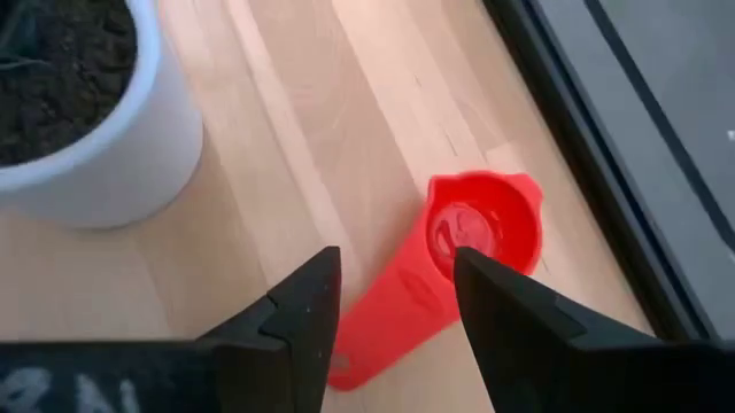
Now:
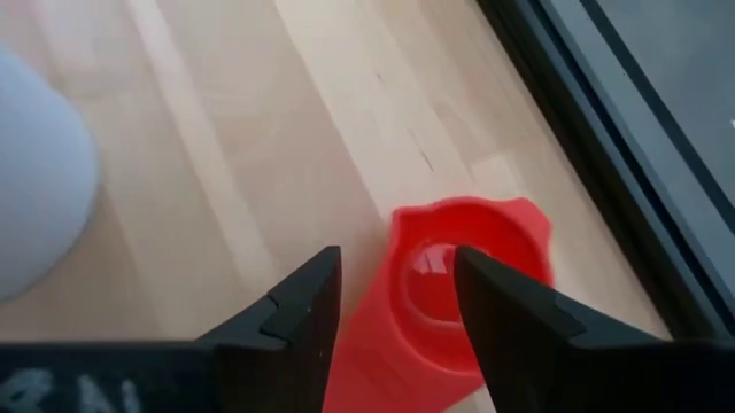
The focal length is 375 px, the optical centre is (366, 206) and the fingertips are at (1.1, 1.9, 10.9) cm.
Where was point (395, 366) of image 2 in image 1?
[431, 287]
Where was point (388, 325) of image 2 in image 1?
[427, 259]
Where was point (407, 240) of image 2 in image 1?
[439, 199]
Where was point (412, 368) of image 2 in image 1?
[443, 289]
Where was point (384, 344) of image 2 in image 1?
[423, 272]
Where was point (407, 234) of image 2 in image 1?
[439, 195]
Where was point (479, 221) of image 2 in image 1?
[491, 189]
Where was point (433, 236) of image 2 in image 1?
[458, 198]
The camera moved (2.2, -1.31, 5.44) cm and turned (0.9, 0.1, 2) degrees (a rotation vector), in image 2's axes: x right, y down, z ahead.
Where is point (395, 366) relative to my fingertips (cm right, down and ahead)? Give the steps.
In image 1: (431, 287)
Lens distortion: small
Corrected for the turn = (431, 287) rotated by (-0.9, -0.1, -2) degrees = (433, 291)
Parallax in y = 291 - 366 = -75 px
Pixels from centre = 291 - 206 = 85 px
Depth = (focal length · move down - pixels from centre · move ahead) / parallax = (375 · (-1.31) - 85 · 5.44) / (-75) = (-491.25 - 462.4) / (-75) = -953.65 / (-75) = 12.7 cm
Right of the camera = (x - centre x) · depth / focal length = (395 - 366) · 12.7 / 375 = 1.0 cm
Down from the camera = (y - centre y) · depth / focal length = (366 - 206) · 12.7 / 375 = 5.4 cm
Offset = (right, down, depth) - fingertips = (1.0, 5.4, 12.7) - (1.1, 1.9, 10.9) = (-0.1, 3.5, 1.8) cm
If I closed now, would that point be between the fingertips? no
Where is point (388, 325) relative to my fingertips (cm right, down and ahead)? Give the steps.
In image 1: (427, 259)
Lens distortion: small
Corrected for the turn = (427, 259) rotated by (-0.9, -0.1, -2) degrees = (428, 263)
Parallax in y = 263 - 325 = -62 px
Pixels from centre = 263 - 206 = 57 px
Depth = (focal length · move down - pixels from centre · move ahead) / parallax = (375 · (-1.31) - 57 · 5.44) / (-62) = (-491.25 - 310.08) / (-62) = -801.33 / (-62) = 12.9 cm
Right of the camera = (x - centre x) · depth / focal length = (388 - 366) · 12.9 / 375 = 0.8 cm
Down from the camera = (y - centre y) · depth / focal length = (325 - 206) · 12.9 / 375 = 4.1 cm
Offset = (right, down, depth) - fingertips = (0.8, 4.1, 12.9) - (1.1, 1.9, 10.9) = (-0.3, 2.2, 2.0) cm
If I closed now, would that point be between the fingertips? no
